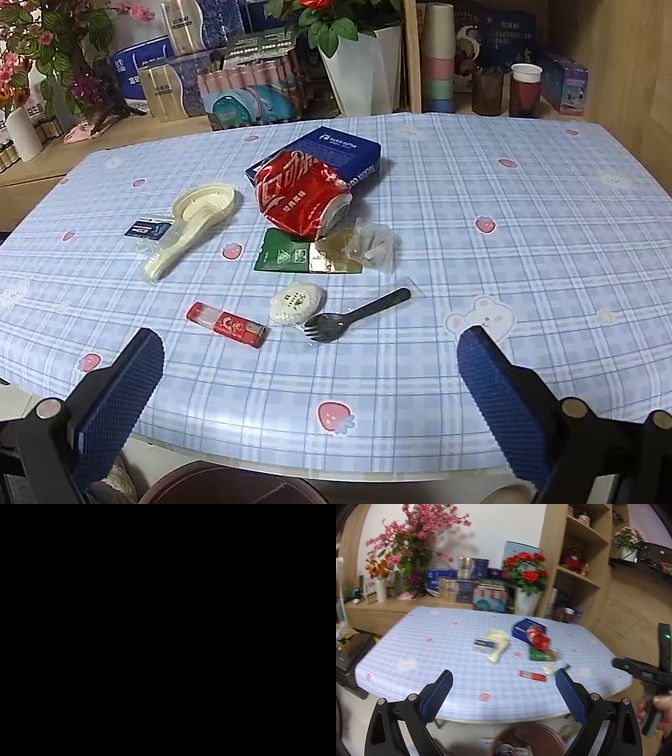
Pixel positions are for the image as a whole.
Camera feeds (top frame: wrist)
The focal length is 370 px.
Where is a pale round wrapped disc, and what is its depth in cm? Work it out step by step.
Pixel: (297, 304)
Endpoints: (270, 301), (322, 306)
Apparent span = sqrt((322 - 270)^2 + (306 - 301)^2) = 52 px
Real span: about 4.9 cm
Distance = focal length * real span / apparent span = 370 * 4.9 / 52 = 34.9 cm
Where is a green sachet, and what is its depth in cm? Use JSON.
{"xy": [285, 254], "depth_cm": 38.6}
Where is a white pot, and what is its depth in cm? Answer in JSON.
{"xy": [359, 65], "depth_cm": 63.7}
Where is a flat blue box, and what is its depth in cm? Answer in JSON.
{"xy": [341, 149], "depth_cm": 49.6}
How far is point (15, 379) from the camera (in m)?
0.325
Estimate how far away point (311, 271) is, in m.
0.377
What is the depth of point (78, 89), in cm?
96.4
